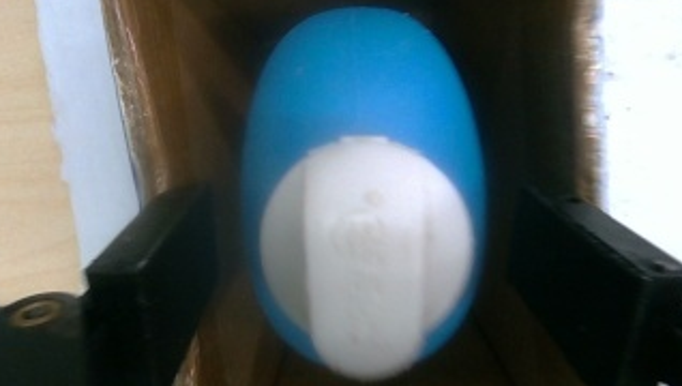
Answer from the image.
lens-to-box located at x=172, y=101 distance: 4.6 in
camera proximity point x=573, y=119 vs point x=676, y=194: point x=573, y=119
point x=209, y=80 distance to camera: 5.8 in
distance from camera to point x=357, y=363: 4.0 in
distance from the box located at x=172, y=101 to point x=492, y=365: 5.5 in
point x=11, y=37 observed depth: 11.1 in
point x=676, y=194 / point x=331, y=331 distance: 9.8 in
